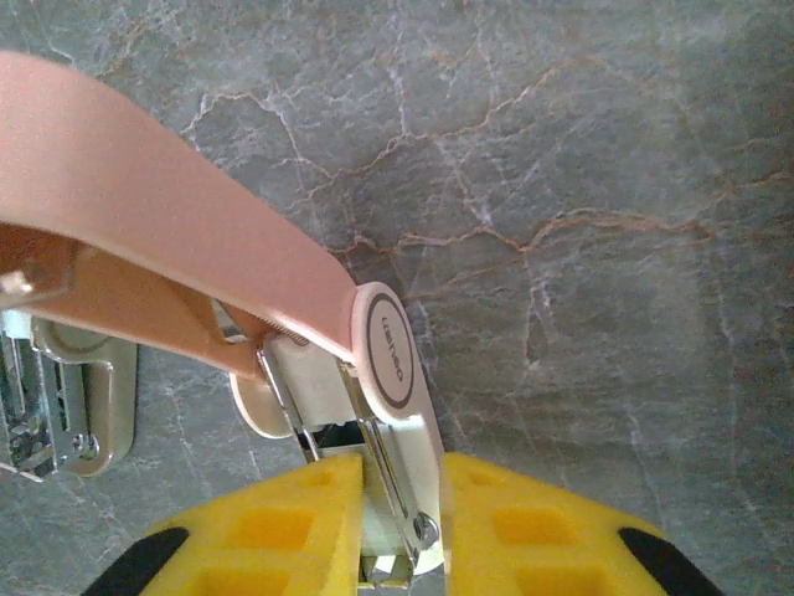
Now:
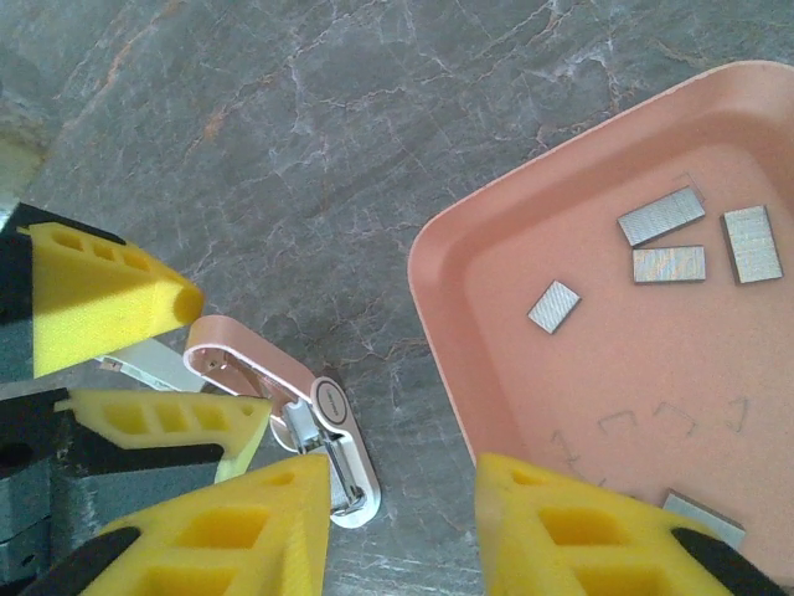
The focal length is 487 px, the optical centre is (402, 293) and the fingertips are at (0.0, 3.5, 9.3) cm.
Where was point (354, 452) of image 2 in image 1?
[422, 453]
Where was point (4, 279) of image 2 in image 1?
out of view
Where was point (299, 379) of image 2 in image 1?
[321, 293]
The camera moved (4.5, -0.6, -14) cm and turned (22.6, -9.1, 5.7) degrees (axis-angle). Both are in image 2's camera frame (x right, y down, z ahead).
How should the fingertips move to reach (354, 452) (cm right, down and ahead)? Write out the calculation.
In image 1: (422, 453)
Lens distortion: small
Corrected for the turn = (422, 453) rotated by (-22.6, 9.1, -5.7) degrees = (549, 713)
Disparity in y = 713 - 452 = 261 px
Pixels from centre = 713 - 293 = 420 px
Depth = (focal length * move down - pixels from centre * move ahead) / disparity = (487 * (-0.6) - 420 * (-14)) / 261 = (-292.2 - (-5880)) / 261 = 5587.8 / 261 = 21.4 cm
Right of the camera = (x - centre x) * depth / focal length = (354 - 402) * 21.4 / 487 = -2.1 cm
Down from the camera = (y - centre y) * depth / focal length = (452 - 293) * 21.4 / 487 = 7.0 cm
From the fingertips = (right, down, depth) - fingertips = (-2.1, 7.0, 21.4) - (0.0, 3.5, 9.3) = (-2.1, 3.5, 12.1) cm
Between the fingers? no
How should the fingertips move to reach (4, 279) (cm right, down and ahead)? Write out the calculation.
In image 1: out of view, so can't triangulate
Estimated depth ≈ 14.5 cm
Right of the camera ≈ -12.0 cm
Down from the camera ≈ -0.4 cm
From the fingertips = (right, down, depth) - fingertips = (-12.0, -0.4, 14.5) - (0.0, 3.5, 9.3) = (-12.0, -3.9, 5.2) cm
Between the fingers? no
